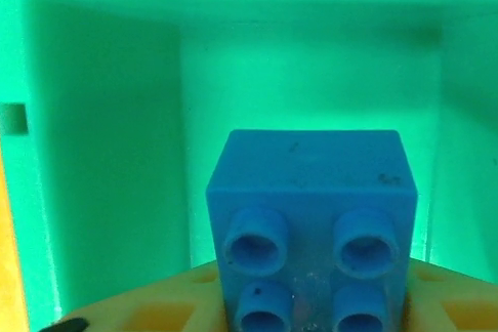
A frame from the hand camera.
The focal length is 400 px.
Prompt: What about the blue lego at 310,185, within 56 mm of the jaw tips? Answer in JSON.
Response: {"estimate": true}

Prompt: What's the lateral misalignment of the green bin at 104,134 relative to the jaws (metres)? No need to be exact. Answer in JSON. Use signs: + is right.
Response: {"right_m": -0.06}

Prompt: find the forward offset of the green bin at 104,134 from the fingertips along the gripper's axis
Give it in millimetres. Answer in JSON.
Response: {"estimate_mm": 25}

